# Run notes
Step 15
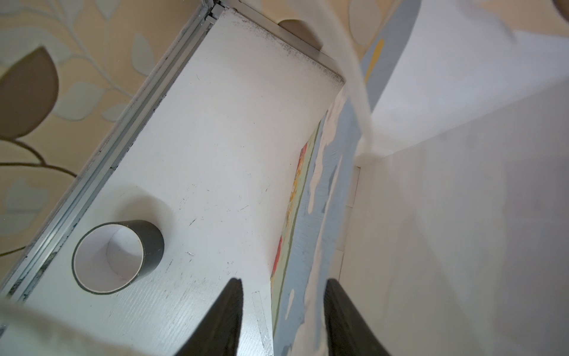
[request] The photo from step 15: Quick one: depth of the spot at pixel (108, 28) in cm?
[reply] About 28.2 cm from the camera.
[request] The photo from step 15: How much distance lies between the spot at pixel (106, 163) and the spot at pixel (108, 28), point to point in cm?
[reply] I'd say 19.5 cm.
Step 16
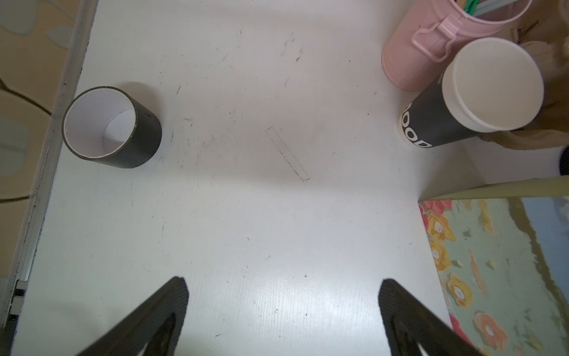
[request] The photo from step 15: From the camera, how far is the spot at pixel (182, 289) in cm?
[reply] Approximately 30.3 cm.
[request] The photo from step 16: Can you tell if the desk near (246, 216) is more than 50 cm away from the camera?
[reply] No.
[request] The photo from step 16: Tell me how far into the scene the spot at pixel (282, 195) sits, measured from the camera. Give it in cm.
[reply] Looks like 27.7 cm.
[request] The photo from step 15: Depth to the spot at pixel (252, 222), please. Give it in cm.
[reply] That's 32.6 cm.
